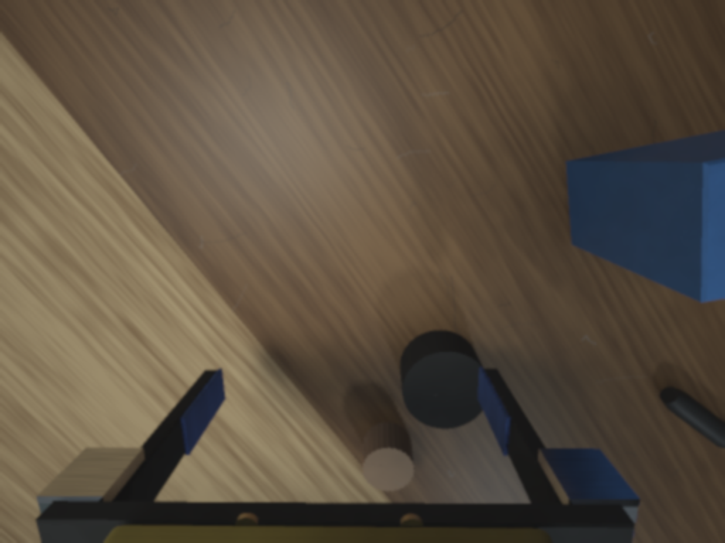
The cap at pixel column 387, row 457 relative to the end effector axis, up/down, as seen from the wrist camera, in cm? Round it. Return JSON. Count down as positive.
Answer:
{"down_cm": 5}
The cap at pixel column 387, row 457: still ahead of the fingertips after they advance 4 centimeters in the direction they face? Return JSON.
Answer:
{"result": false}
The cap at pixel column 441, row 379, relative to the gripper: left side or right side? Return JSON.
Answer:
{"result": "right"}
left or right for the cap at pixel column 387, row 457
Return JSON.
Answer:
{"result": "right"}
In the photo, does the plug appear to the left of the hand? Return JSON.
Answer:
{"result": false}
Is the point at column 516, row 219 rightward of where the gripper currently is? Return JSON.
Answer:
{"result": true}
